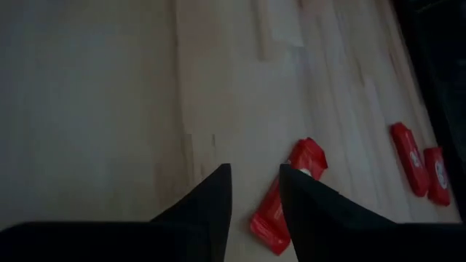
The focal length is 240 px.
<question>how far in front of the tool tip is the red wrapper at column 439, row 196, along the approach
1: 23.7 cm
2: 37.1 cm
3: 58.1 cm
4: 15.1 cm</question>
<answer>4: 15.1 cm</answer>
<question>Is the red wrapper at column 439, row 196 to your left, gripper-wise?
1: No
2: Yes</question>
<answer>1: No</answer>
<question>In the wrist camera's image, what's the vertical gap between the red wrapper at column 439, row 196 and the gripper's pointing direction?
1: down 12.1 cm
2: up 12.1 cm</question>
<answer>1: down 12.1 cm</answer>
